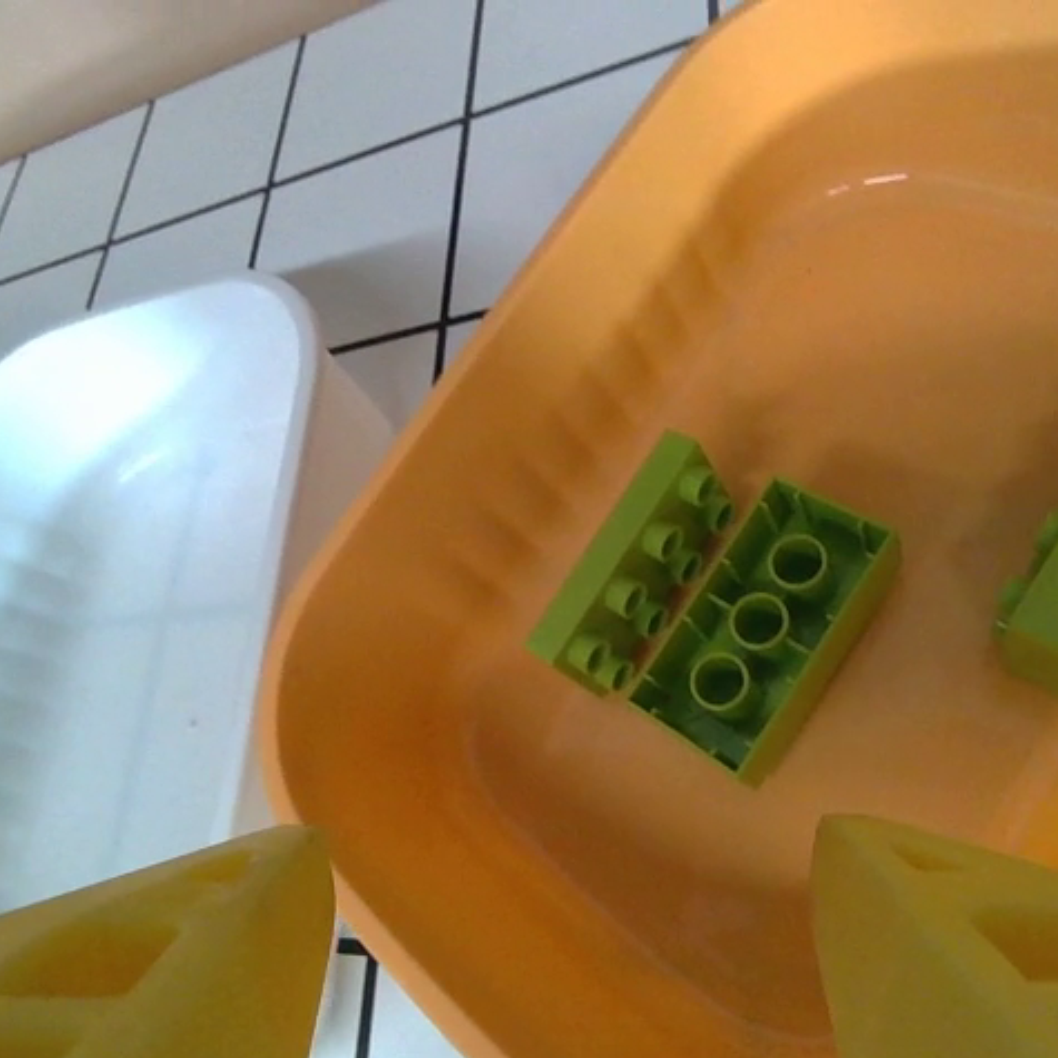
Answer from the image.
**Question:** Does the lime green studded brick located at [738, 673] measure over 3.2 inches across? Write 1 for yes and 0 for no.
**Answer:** 0

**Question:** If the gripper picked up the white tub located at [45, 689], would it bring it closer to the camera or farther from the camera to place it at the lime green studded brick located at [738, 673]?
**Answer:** Closer

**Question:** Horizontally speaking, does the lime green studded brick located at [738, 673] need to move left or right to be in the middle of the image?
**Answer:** Left

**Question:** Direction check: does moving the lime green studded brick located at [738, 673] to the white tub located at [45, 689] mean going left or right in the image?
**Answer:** Left

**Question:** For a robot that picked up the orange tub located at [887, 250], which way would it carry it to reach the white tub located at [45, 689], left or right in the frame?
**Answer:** Left

